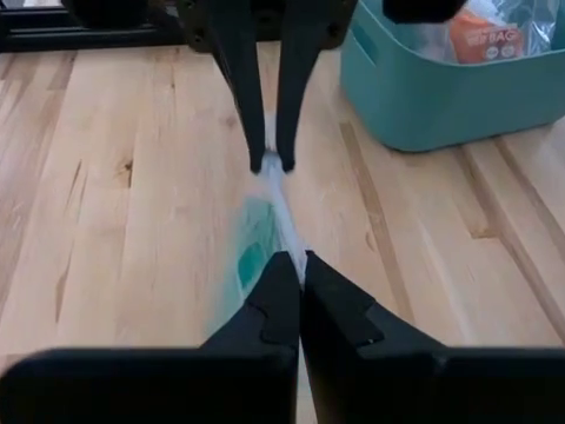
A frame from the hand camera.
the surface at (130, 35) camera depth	18.7 inches
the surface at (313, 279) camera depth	3.4 inches
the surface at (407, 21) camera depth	7.0 inches
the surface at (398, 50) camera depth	12.3 inches
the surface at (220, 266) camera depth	12.4 inches
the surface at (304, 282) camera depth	3.4 inches
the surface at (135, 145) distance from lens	15.3 inches
